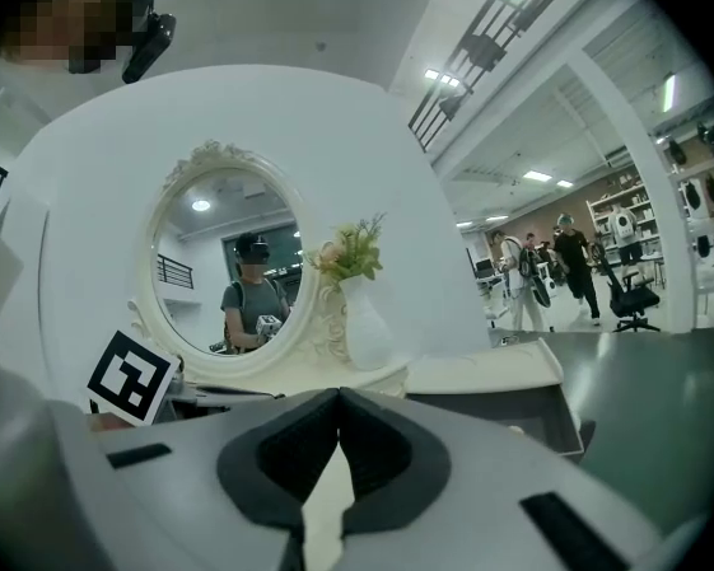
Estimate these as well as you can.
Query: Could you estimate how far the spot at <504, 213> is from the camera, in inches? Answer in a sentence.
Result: Seen from the camera, the spot at <504, 213> lies at a depth of 153.0in.
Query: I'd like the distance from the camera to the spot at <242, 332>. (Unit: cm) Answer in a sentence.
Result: The camera sees the spot at <242, 332> at a depth of 43.1cm.
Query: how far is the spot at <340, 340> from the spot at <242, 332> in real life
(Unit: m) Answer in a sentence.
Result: The direct distance between the spot at <242, 332> and the spot at <340, 340> works out to 0.254m.
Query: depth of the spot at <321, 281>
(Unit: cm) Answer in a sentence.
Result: The spot at <321, 281> appears at a camera distance of 47.7cm.
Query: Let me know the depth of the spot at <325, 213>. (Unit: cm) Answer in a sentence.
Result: The camera sees the spot at <325, 213> at a depth of 52.7cm.
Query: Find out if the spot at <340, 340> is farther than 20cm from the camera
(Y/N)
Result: Y
